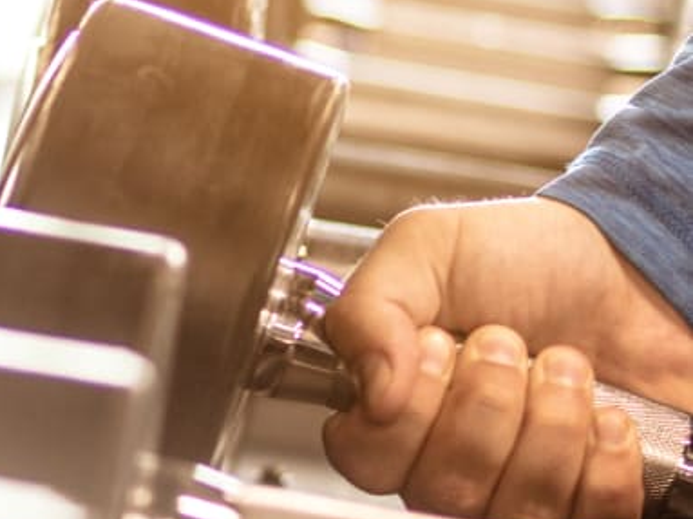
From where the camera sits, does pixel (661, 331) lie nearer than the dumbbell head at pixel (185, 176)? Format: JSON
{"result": false}
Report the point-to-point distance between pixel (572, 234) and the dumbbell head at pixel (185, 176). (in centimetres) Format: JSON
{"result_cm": 29.0}
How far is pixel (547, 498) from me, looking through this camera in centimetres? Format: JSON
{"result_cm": 117.1}
